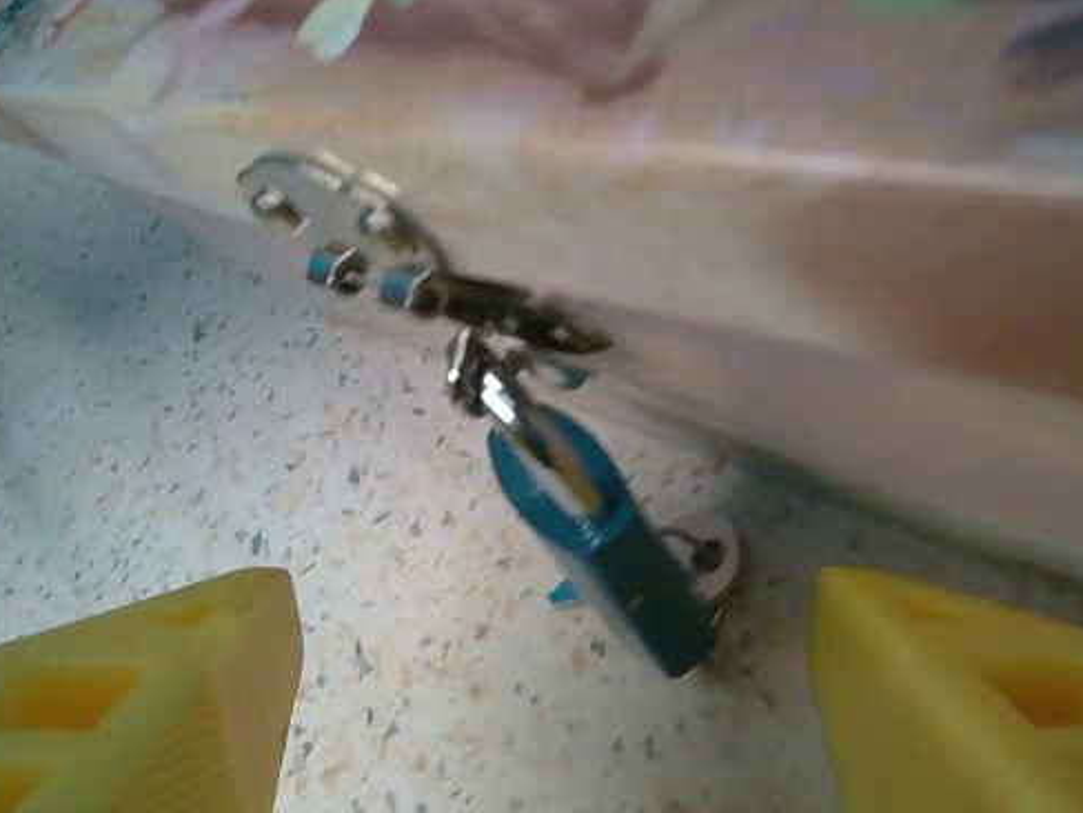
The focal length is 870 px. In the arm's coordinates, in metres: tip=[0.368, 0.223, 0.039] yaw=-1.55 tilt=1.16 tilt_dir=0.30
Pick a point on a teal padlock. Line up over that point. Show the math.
Teal padlock: pixel (609, 543)
Where the gripper would land: (678, 666)
Error right in the picture ≈ 0.012 m (as if seen from straight overhead; perspective puts the point's pixel left of the landing spot)
Error up in the picture ≈ 0.003 m
Picture right, in the arm's axes = (cos(yaw), sin(yaw)) = (cos(-1.55), sin(-1.55)) = (0.021, -1.000)
Picture up, in the arm's axes = (-sin(yaw), cos(yaw)) = (1.000, 0.021)
Move = error right × picture right + error up × picture up = 0.012 × (0.021, -1.000) + 0.003 × (1.000, 0.021) = (0.003, -0.012) m
Goal = tip + move = (0.368, 0.223) + (0.003, -0.012) = (0.371, 0.211) m
Distance to move = √(0.003² + (-0.012)²) = 0.012 m
Lined up to begin with (within 0.02 m)? 0.012 < 0.02, so yes
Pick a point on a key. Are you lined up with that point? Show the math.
Key: pixel (709, 558)
Where the gripper would land: (678, 666)
Error right in the picture ≈ 0.006 m
Error up in the picture ≈ 0.013 m
Picture right, in the arm's axes = (cos(yaw), sin(yaw)) = (cos(-1.55), sin(-1.55)) = (0.021, -1.000)
Picture up, in the arm's axes = (-sin(yaw), cos(yaw)) = (1.000, 0.021)
Move = error right × picture right + error up × picture up = 0.006 × (0.021, -1.000) + 0.013 × (1.000, 0.021) = (0.013, -0.006) m
Goal = tip + move = (0.368, 0.223) + (0.013, -0.006) = (0.381, 0.217) m
Distance to move = √(0.013² + (-0.006)²) = 0.014 m
Lined up (within 0.02 m)? 0.014 < 0.02, so yes
